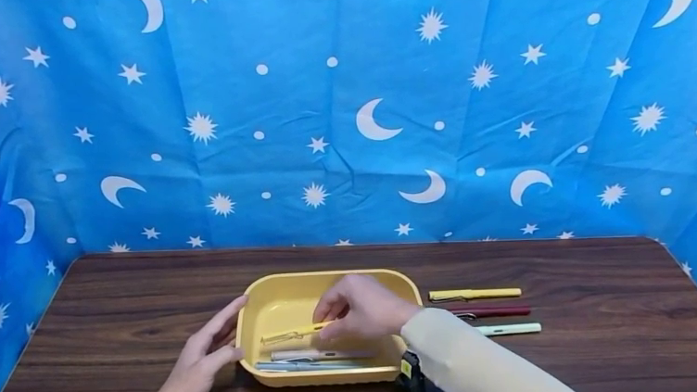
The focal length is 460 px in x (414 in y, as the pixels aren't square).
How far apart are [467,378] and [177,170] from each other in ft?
1.587

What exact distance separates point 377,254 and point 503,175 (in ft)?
0.813

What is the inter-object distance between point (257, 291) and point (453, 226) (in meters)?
0.341

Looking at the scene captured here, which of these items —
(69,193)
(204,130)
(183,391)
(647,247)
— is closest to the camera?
(183,391)

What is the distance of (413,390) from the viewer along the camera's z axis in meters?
0.492

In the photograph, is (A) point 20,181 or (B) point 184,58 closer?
(B) point 184,58

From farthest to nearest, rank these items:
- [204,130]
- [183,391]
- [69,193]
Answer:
[69,193] > [204,130] > [183,391]

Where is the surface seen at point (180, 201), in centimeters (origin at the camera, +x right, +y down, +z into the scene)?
(-26.2, 0.9, 70.2)

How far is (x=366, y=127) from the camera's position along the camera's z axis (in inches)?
25.26

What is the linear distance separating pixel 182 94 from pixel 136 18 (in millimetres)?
108

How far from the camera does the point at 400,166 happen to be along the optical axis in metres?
0.684

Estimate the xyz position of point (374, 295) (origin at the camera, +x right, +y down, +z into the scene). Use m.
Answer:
(0.029, 0.126, 0.529)

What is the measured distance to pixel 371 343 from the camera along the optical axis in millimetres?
634

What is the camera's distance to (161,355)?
62.6cm

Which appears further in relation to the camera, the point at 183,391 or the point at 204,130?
the point at 204,130

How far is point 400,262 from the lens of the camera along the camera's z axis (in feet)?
2.474

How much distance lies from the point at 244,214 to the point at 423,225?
29.4 centimetres

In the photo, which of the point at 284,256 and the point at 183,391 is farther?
the point at 284,256

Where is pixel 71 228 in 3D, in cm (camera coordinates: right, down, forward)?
(-45.0, 5.9, 72.6)

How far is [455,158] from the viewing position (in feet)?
2.225

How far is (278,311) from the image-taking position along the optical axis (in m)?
0.649

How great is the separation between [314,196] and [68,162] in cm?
36.5

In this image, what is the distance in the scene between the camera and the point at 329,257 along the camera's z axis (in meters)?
0.774
